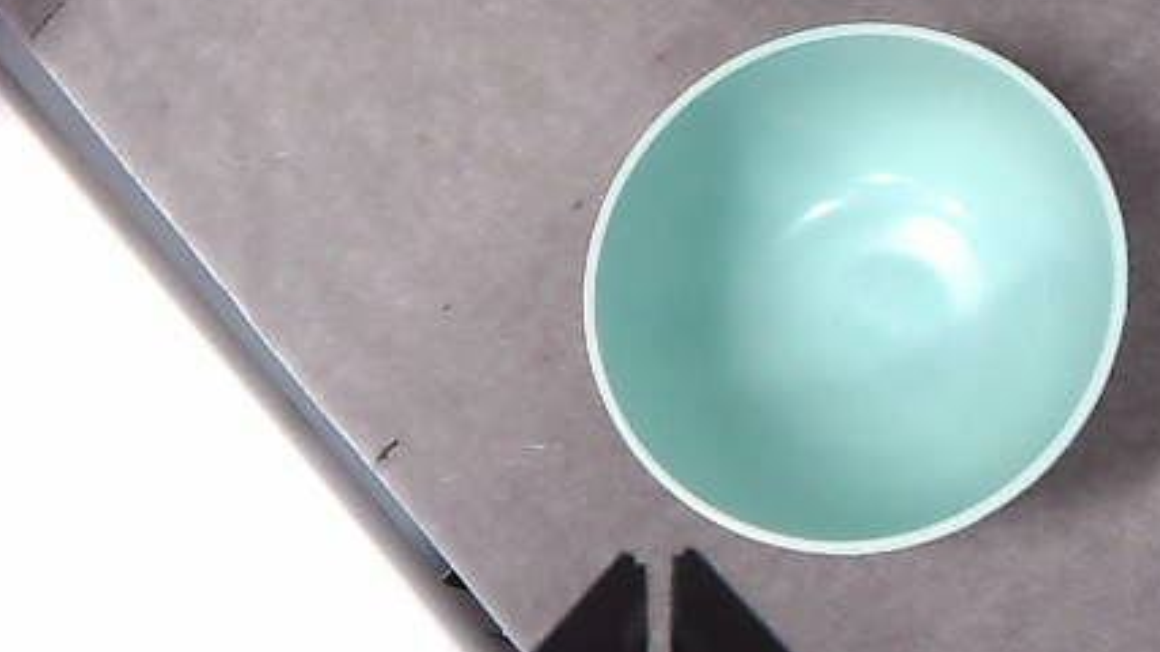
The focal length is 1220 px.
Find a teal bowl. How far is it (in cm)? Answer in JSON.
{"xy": [854, 286], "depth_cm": 32.1}
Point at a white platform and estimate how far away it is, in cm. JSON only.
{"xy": [36, 552], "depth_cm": 39.2}
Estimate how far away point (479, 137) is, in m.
0.376
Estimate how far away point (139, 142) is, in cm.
42.2
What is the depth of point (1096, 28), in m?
0.320
